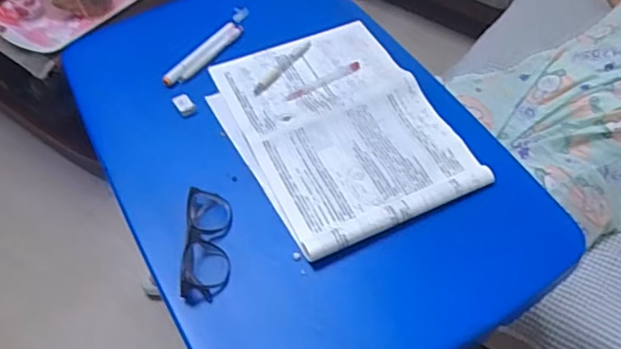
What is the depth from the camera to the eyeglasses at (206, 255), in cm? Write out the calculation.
Edges: (208, 191), (198, 303)
Actual size across the line of sight: about 13.3 cm
Size in the image = sqrt((208 - 198)^2 + (303 - 191)^2) = 112 px
Focal length: about 560 px
Distance from the camera = focal length * actual size / size in the image = 560 * 13.3 / 112 = 66.5 cm
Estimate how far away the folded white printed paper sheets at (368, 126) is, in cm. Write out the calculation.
Edges: (304, 37), (391, 227)
Actual size across the line of sight: about 29.1 cm
Size in the image = sqrt((391 - 304)^2 + (227 - 37)^2) = 209 px
Distance from the camera = focal length * actual size / size in the image = 560 * 29.1 / 209 = 78.0 cm
